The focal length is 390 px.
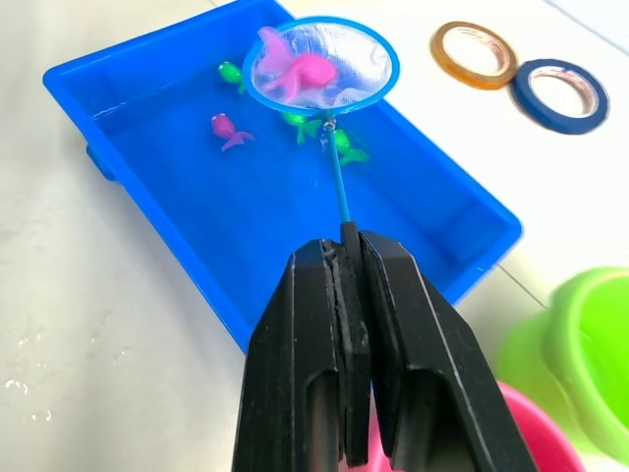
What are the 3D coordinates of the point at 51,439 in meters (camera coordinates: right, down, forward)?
(-0.151, 0.118, 0.218)

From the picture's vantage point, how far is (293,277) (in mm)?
70

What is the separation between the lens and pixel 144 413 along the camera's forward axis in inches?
8.94

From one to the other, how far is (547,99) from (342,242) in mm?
448

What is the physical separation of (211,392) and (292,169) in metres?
0.171

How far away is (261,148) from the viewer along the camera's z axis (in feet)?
1.017

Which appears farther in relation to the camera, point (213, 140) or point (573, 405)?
point (213, 140)

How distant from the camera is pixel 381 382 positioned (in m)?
0.064

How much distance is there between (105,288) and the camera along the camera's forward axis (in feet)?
0.841

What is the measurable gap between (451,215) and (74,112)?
0.886 ft

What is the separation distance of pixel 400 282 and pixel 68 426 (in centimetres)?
24.4

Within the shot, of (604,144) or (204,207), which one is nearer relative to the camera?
(204,207)

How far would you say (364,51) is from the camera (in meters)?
0.198

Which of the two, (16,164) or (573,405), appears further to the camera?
(16,164)

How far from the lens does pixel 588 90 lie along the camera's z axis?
16.92 inches

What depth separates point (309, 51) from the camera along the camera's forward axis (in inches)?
7.75

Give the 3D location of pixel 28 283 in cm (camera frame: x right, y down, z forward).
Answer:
(-19.1, 3.4, 25.4)

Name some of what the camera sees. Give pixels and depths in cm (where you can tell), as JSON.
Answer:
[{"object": "pink fish", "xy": [299, 68], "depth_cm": 19.1}, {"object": "green bucket", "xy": [590, 364]}, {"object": "net", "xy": [321, 66]}]
